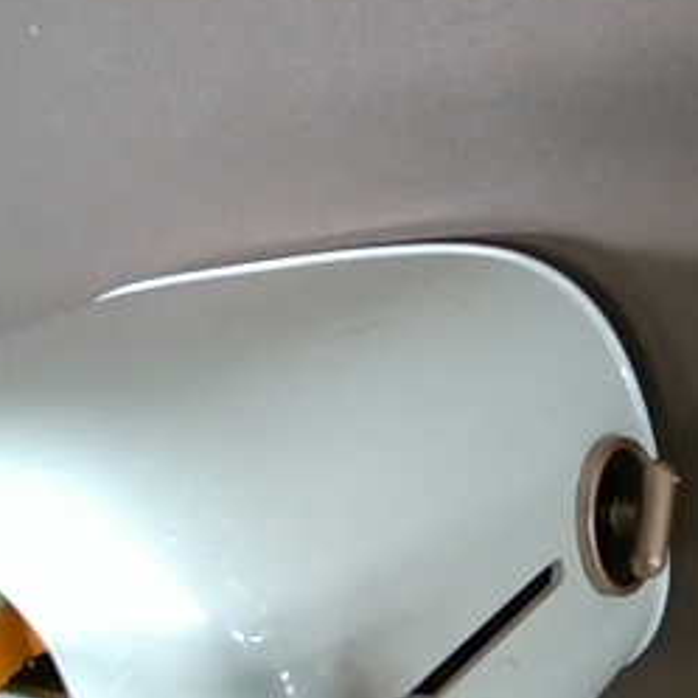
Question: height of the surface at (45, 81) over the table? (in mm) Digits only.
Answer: 0

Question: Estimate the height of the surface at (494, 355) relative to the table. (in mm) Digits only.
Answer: 58

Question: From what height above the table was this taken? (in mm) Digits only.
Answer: 260

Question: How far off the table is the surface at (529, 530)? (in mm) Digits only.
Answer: 79

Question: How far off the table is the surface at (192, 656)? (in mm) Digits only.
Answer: 159

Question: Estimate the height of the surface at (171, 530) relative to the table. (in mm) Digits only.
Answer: 152

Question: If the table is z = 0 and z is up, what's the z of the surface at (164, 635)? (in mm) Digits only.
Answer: 159

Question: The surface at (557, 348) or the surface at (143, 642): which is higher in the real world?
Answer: surface at (143, 642)

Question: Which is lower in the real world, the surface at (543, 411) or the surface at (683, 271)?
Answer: surface at (683, 271)

